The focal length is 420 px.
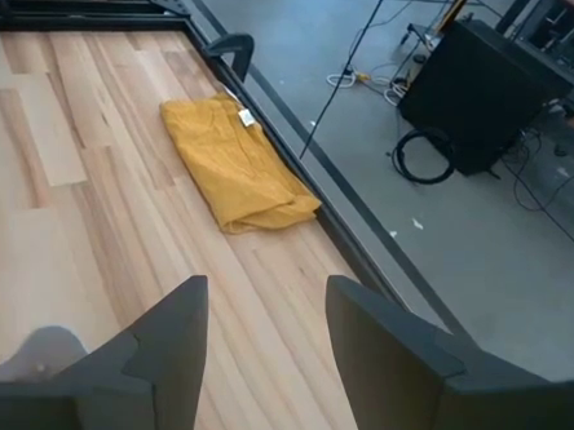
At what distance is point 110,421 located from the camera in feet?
0.130

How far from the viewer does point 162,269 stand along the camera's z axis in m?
0.417

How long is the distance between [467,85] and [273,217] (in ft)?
6.932

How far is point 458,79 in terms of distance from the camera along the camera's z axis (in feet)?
7.520

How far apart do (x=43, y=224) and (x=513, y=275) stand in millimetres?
2095

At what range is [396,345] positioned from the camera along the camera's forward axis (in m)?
0.073

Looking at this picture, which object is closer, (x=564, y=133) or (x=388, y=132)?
(x=388, y=132)

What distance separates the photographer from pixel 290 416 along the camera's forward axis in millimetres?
375

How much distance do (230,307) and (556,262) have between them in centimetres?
227.4

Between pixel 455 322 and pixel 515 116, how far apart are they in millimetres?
1096

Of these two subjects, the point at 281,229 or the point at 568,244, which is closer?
the point at 281,229

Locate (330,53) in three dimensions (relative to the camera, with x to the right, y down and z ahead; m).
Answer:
(0.277, -1.069, 2.823)

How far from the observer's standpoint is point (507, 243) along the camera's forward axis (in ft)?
7.151

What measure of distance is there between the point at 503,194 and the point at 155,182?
2373 millimetres

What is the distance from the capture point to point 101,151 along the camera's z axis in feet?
1.586

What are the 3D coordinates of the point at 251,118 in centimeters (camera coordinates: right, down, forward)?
(-5.1, -13.6, 58.7)

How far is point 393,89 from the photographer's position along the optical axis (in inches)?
106.93

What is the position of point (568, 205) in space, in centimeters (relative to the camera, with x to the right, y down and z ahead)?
(160.4, -5.1, 261.6)

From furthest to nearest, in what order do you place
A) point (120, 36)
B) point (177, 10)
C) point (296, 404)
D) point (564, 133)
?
point (564, 133), point (177, 10), point (120, 36), point (296, 404)

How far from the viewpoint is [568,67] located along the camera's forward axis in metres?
2.386

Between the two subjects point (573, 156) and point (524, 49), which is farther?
point (573, 156)

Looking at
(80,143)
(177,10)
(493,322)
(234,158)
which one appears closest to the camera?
(80,143)
